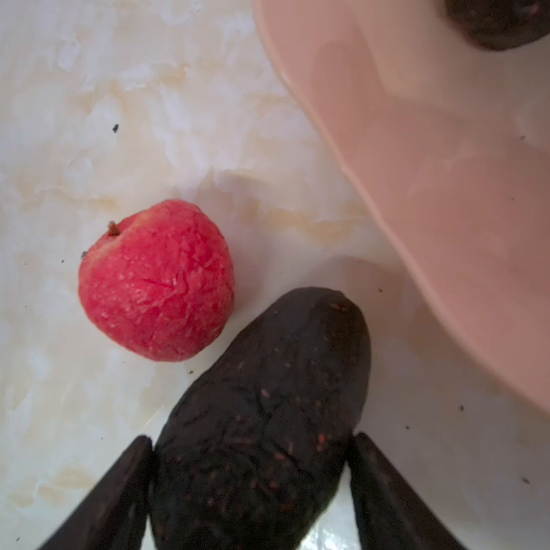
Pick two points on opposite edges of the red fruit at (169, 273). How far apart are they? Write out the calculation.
True size ≈ 5.0 cm
Opposite edges: (108, 335), (217, 227)
Size in the image = √((217 - 108)² + (335 - 227)²) = 153 px
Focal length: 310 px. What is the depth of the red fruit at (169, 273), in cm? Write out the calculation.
Depth = focal length · true size / size in the image = 310 · 5.0 / 153 = 10.1 cm
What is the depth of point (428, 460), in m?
0.12
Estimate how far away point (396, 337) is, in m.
0.12
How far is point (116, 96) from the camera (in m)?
0.17
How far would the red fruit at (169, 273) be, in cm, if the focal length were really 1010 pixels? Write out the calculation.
Depth = focal length · true size / size in the image = 1010 · 5.0 / 153 = 33.0 cm
